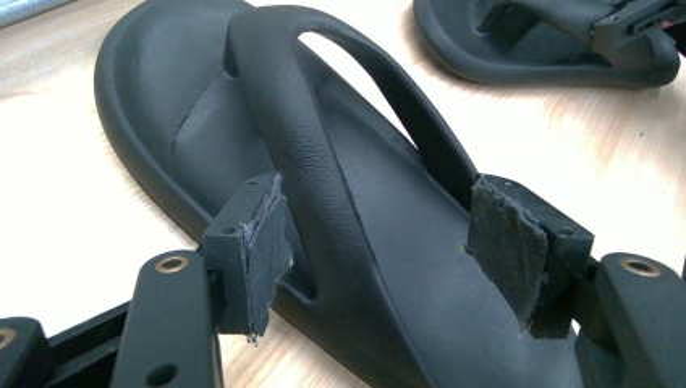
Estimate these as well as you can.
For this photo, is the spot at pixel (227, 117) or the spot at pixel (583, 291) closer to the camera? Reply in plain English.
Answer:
Out of the spot at pixel (227, 117) and the spot at pixel (583, 291), closest to the camera is the spot at pixel (583, 291).
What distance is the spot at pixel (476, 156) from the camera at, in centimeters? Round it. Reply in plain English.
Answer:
Measured from the camera, the spot at pixel (476, 156) is 23 centimetres away.
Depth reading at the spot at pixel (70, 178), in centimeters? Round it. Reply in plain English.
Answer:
The spot at pixel (70, 178) appears at a camera distance of 15 centimetres.
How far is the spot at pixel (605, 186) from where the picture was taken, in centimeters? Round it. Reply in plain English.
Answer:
The distance from the camera to the spot at pixel (605, 186) comes out to 26 centimetres.
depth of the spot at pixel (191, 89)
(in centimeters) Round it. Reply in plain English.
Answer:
From the viewpoint of this photo, the spot at pixel (191, 89) is 17 centimetres away.
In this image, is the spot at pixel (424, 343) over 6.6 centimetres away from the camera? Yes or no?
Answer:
yes
